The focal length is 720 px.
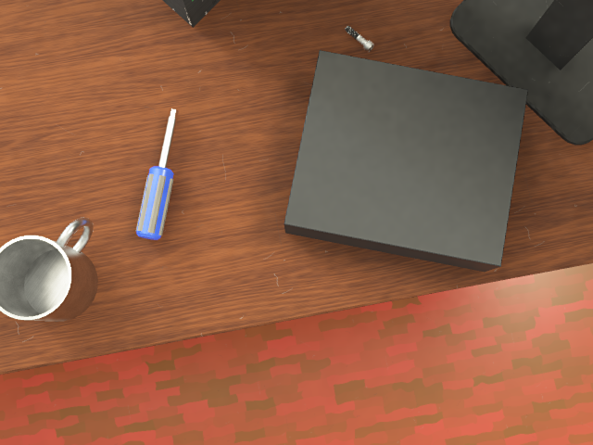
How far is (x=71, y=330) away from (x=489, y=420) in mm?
967

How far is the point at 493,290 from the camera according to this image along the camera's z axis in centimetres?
149.5

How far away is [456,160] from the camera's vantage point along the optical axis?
0.745 metres

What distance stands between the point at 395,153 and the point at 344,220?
0.089 m

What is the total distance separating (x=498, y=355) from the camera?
4.837 feet

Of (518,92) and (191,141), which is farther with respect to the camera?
(191,141)

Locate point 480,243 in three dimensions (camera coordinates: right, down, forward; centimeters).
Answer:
(18.9, 2.1, 73.2)

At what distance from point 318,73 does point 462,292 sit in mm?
859

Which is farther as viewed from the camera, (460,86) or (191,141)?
(191,141)

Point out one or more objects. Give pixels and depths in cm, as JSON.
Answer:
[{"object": "box", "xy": [407, 162], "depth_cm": 74.5}, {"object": "mug", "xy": [44, 276], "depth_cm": 79.4}, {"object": "screwdriver", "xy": [157, 189], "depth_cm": 78.3}, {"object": "bolt", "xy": [359, 39], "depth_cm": 82.8}]

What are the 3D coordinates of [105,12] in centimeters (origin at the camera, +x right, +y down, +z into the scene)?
(-22.5, -24.7, 84.5)

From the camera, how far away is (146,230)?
777mm

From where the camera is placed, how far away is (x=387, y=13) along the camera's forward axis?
84.3cm

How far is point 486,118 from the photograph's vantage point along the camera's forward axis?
75.2 cm

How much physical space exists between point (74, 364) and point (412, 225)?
3.228 feet

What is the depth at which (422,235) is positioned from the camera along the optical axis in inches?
28.88

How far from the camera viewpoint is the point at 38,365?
0.784 meters
